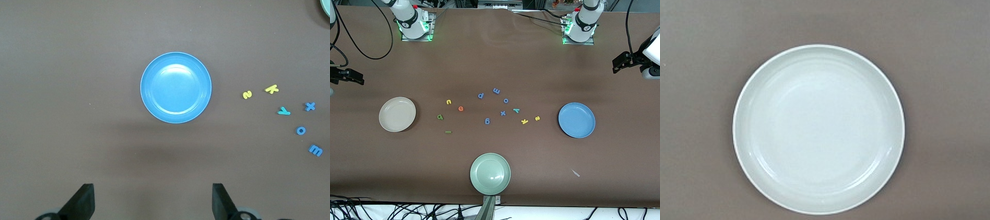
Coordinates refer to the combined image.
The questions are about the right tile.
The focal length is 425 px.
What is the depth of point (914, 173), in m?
0.525
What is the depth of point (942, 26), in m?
0.483
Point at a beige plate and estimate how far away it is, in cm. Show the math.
Pixel: (817, 128)
Opposite edges: (758, 68), (878, 189)
Size in the image = √((878 − 758)² + (189 − 68)²) = 170 px
Physical size ≈ 19.7 cm
Distance from the camera = focal length × physical size ÷ size in the image = 425 × 19.7 ÷ 170 = 49.2 cm
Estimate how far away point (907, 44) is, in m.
0.487
